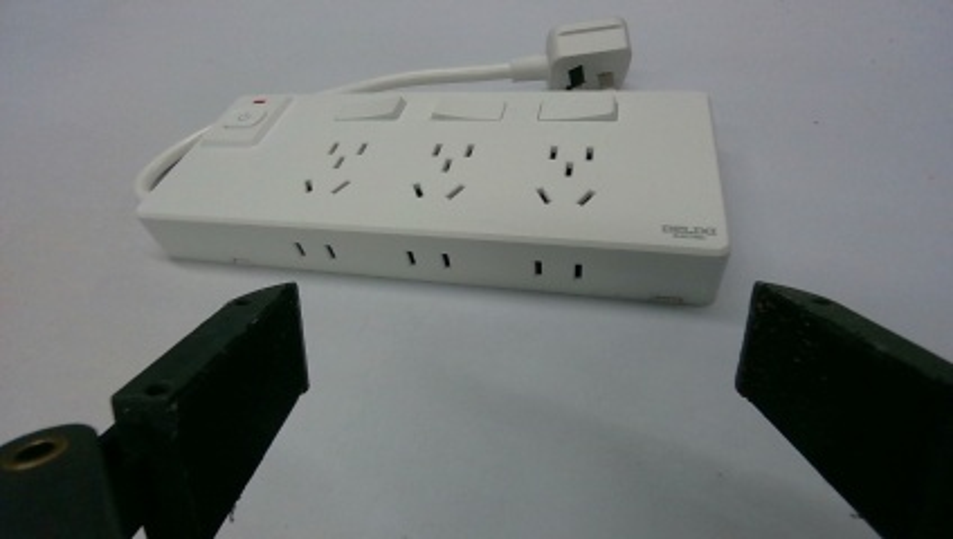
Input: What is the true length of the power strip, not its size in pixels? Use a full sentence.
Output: Judging from the image, the power strip is about 21.2cm long.
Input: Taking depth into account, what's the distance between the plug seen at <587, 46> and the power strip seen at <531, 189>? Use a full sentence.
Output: Measured in 3D, the distance from the plug seen at <587, 46> to the power strip seen at <531, 189> is 8.7cm.
